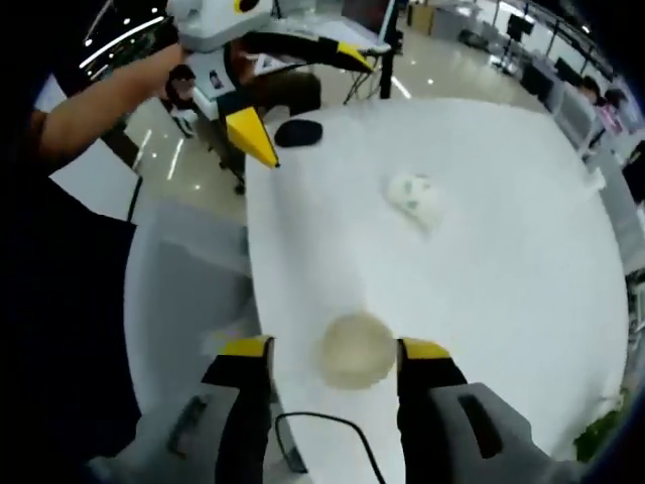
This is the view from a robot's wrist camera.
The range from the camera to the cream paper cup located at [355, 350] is seventeen centimetres.
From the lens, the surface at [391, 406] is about twenty-two centimetres away.
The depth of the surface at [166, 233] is twenty-two centimetres.
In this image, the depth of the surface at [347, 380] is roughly sixteen centimetres.
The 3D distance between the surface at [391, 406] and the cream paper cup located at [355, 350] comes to fifteen centimetres.
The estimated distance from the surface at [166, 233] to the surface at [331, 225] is twenty-four centimetres.
